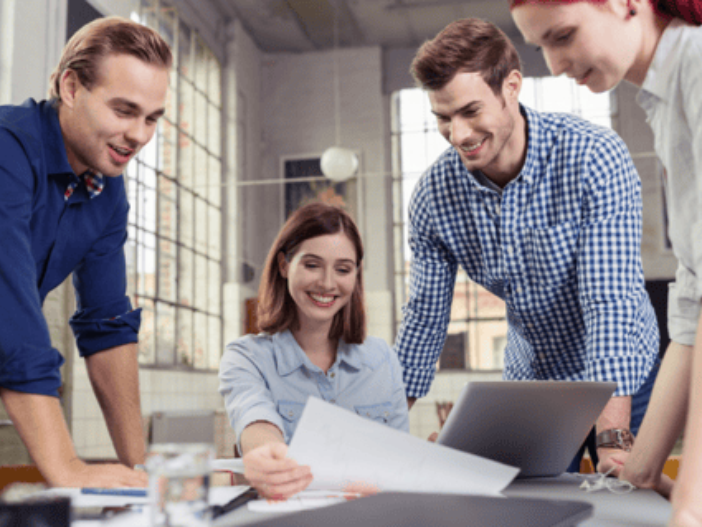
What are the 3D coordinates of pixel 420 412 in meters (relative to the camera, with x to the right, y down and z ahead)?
(0.68, 1.47, 7.67)

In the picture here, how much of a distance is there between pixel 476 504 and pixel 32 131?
2.74 feet

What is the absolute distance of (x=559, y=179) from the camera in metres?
1.53

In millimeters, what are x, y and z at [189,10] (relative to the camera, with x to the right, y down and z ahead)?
(-1448, -2260, 6869)

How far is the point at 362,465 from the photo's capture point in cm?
82

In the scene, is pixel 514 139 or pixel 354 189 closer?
pixel 514 139

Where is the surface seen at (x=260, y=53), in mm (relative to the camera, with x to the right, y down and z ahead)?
(-993, -2290, 8420)

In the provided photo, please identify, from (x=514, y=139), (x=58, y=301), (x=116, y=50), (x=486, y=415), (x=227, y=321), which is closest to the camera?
(x=486, y=415)

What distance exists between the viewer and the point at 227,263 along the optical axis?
763 cm

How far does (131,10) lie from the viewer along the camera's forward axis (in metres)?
5.63

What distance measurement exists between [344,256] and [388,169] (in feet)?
21.8

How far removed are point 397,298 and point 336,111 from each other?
6.89 ft

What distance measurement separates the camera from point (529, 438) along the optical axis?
1.04 meters

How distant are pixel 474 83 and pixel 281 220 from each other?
6.78 meters

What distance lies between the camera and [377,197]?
8.14m

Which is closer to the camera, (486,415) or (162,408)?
(486,415)

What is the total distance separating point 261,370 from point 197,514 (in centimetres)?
106

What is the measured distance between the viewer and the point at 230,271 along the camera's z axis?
764 cm

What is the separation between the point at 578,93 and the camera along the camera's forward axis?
806 centimetres

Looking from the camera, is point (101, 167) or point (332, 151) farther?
point (332, 151)

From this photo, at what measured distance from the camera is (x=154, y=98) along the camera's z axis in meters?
1.23

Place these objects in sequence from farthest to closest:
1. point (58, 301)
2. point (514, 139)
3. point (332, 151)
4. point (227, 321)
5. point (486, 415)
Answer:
point (227, 321)
point (332, 151)
point (58, 301)
point (514, 139)
point (486, 415)

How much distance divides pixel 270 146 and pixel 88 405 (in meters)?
4.16
